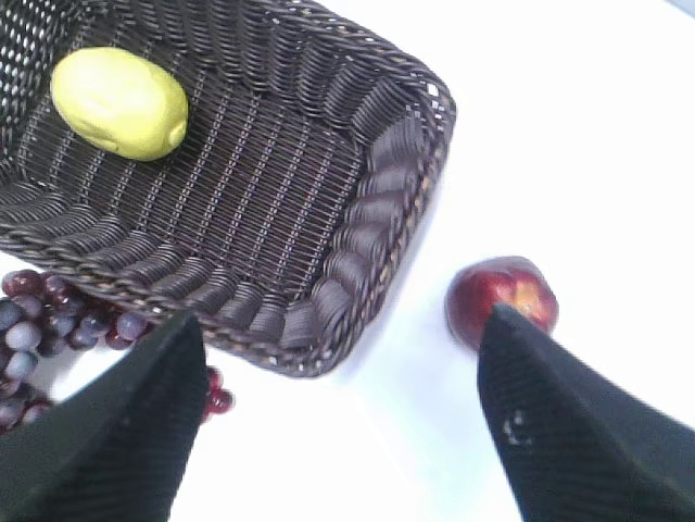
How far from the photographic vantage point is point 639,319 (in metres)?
0.379

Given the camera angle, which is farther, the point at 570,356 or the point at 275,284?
the point at 275,284

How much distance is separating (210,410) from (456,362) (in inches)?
6.83

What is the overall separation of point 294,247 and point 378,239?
108 mm

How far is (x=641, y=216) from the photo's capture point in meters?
0.383

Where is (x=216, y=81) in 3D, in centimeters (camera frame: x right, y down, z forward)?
(-9.6, -11.6, 38.7)

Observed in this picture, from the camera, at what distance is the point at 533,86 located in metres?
0.389

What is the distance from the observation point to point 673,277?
0.381 m

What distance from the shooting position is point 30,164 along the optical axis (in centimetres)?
39.0

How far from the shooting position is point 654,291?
380 millimetres

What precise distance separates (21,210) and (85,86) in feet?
0.295

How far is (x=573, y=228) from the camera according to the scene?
1.258 ft

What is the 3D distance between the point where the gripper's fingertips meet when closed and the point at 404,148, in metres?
0.210

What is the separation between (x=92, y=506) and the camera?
0.072 m

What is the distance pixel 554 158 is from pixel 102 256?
312 millimetres

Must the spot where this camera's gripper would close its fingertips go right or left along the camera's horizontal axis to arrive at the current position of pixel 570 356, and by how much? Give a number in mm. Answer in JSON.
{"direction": "right", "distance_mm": 40}

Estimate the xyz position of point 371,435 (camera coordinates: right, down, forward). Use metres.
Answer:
(0.015, 0.136, 0.376)

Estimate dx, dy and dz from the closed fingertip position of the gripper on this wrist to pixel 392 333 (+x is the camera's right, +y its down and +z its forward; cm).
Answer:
(3.2, 4.0, 25.9)

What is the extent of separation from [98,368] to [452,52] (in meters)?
0.340

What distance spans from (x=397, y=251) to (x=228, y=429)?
0.628 feet

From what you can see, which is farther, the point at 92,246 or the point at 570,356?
the point at 92,246

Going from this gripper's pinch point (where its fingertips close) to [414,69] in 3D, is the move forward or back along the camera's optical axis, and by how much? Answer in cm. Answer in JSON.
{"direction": "forward", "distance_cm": 17.7}

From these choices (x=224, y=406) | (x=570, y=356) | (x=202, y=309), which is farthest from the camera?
(x=224, y=406)

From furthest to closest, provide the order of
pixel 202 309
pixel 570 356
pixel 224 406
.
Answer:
pixel 224 406 → pixel 202 309 → pixel 570 356

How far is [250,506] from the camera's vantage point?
0.371m

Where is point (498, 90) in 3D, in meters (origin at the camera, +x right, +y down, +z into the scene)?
(0.108, -0.109, 0.389)
